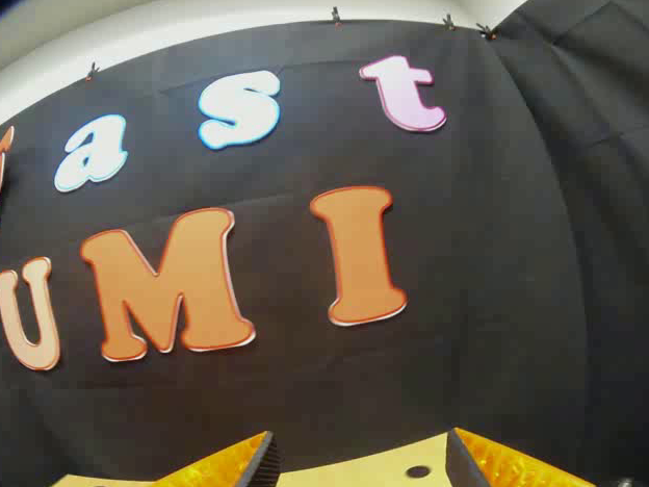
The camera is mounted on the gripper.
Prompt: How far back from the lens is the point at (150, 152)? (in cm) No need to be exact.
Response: 68

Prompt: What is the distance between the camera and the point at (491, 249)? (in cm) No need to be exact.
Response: 73

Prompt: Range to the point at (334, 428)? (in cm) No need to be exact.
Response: 64

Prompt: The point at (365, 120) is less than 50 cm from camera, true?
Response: no

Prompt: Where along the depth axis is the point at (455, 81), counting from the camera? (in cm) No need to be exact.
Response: 83

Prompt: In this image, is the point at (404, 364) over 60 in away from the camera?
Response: no

